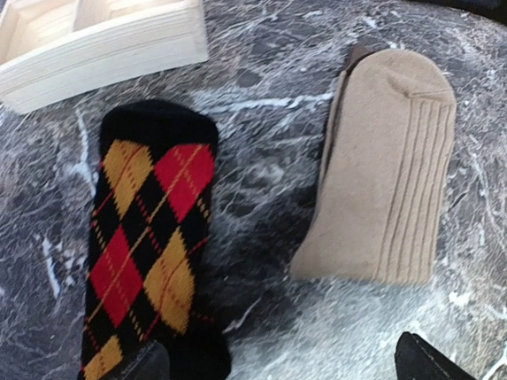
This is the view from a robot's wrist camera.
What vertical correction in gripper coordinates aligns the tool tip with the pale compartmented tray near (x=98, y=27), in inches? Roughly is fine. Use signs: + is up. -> 5
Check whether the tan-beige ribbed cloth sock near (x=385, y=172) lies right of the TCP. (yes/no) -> yes
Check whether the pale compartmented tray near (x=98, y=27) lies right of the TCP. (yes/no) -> no
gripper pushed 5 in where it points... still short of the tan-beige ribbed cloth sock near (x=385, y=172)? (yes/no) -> no
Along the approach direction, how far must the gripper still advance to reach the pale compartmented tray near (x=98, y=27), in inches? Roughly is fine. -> 4
